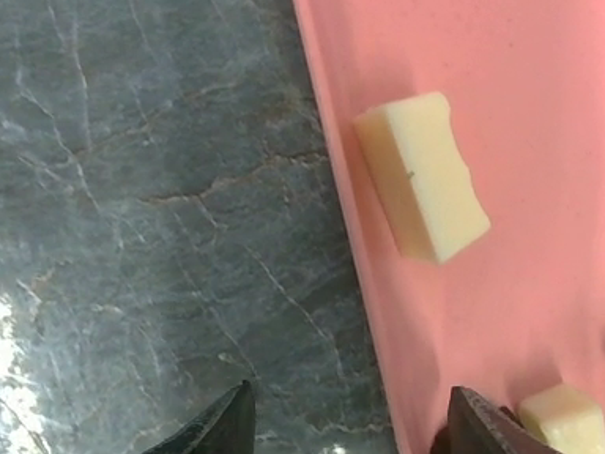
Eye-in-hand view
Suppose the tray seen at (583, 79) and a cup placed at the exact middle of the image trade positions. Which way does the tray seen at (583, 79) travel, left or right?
Left.
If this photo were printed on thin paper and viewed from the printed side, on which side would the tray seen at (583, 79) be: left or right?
Right.
